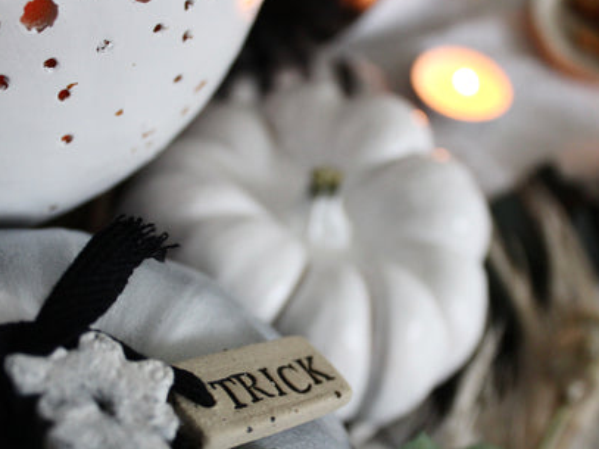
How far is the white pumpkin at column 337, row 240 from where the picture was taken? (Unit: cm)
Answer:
Around 31.6 centimetres.
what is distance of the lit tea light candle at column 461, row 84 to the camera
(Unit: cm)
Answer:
Its depth is about 44.5 centimetres.
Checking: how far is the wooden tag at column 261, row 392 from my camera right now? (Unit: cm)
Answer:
Roughly 20.4 centimetres from the viewpoint.
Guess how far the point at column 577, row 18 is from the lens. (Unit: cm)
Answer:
The camera is 49.7 centimetres from the point at column 577, row 18.
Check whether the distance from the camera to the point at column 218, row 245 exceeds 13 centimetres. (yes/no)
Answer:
Yes
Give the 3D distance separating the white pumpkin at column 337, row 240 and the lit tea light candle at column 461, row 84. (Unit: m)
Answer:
roughly 0.155 metres
